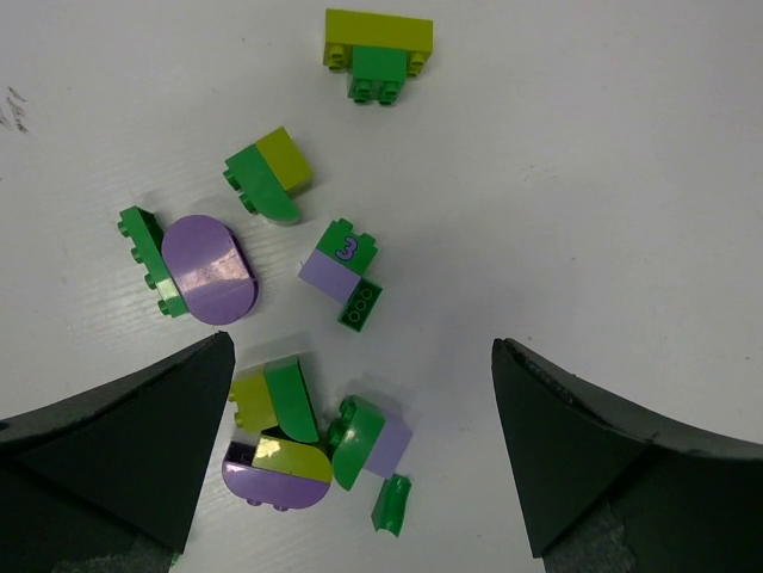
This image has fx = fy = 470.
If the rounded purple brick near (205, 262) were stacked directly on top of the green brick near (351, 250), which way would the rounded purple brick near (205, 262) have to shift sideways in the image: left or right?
right
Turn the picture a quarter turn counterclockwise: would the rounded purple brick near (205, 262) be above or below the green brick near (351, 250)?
below
